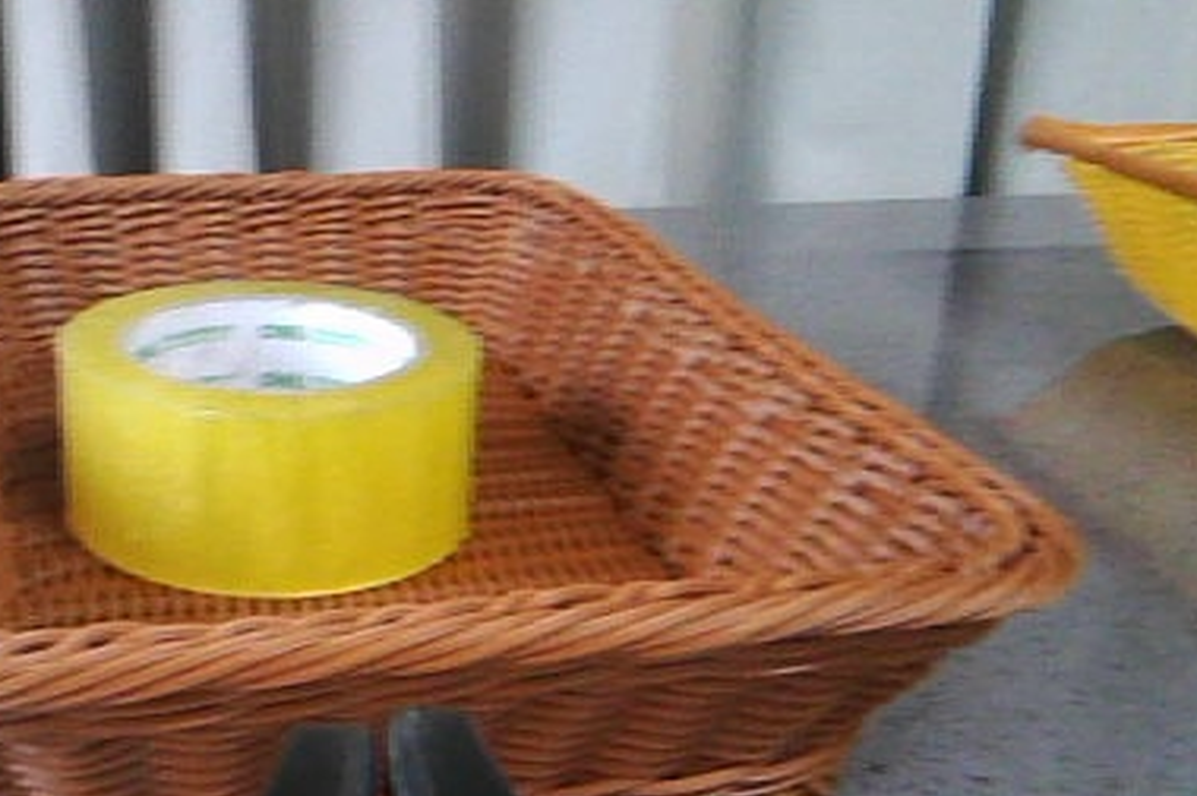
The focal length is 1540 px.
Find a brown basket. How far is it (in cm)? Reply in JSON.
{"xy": [727, 548], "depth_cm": 38.3}
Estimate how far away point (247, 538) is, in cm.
37.2
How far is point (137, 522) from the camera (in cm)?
38.2
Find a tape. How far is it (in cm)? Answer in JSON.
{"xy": [270, 437], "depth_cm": 35.9}
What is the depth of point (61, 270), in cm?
54.0
